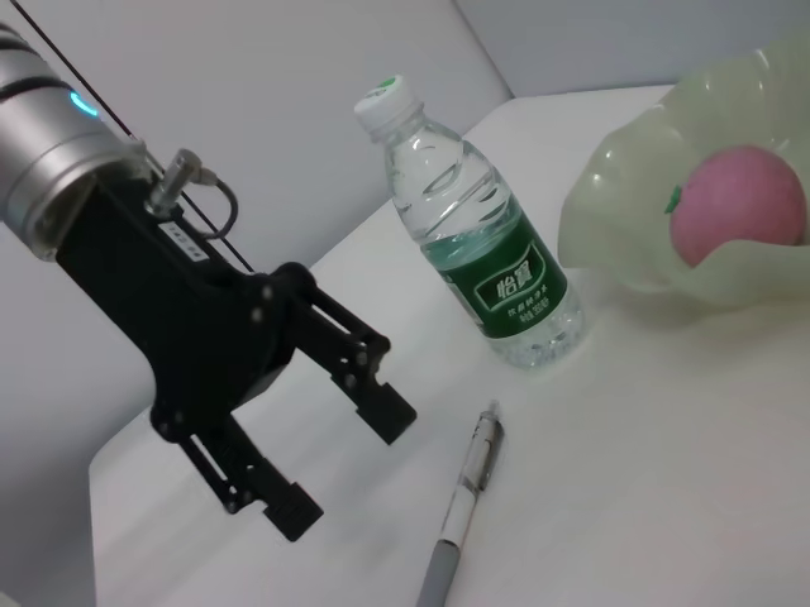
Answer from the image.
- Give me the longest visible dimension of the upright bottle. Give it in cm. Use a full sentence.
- From one end to the other, the upright bottle is roughly 17.9 cm.
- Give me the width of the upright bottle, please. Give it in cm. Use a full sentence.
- A grasp on the upright bottle requires a jaw opening of about 5.8 cm.
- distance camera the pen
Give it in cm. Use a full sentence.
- From the viewpoint of this photo, the pen is 38.3 cm away.
